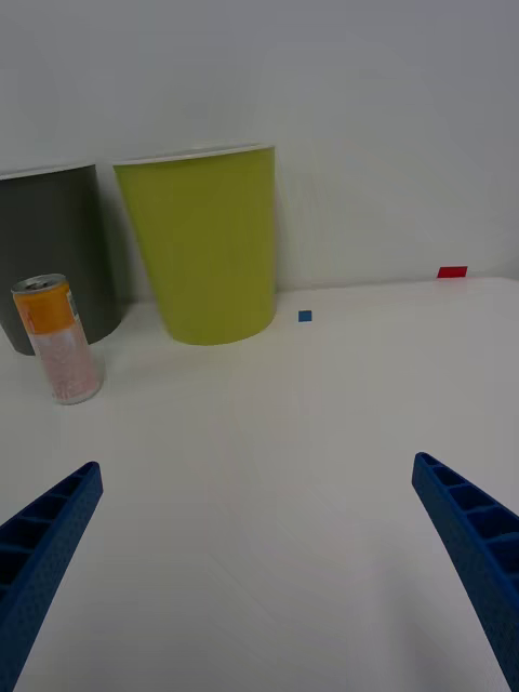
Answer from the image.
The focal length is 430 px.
[INFO] camera depth of the spot at (26, 368): 54.9 centimeters.
[INFO] the gray bin seen at (53, 253) z distance from camera: 51.3 centimeters.
[INFO] range to the light green bin seen at (203, 244): 48.0 centimeters.
